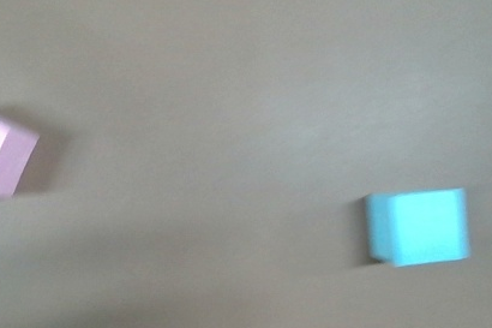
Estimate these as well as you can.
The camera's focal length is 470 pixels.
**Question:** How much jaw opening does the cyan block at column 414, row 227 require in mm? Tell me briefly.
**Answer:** The width of the cyan block at column 414, row 227 is 59 mm.

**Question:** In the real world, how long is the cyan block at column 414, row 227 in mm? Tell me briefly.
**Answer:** Tip to tip, the cyan block at column 414, row 227 measures about 85 mm.

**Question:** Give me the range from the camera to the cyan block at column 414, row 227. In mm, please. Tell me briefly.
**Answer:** From the lens, the cyan block at column 414, row 227 is about 384 mm away.

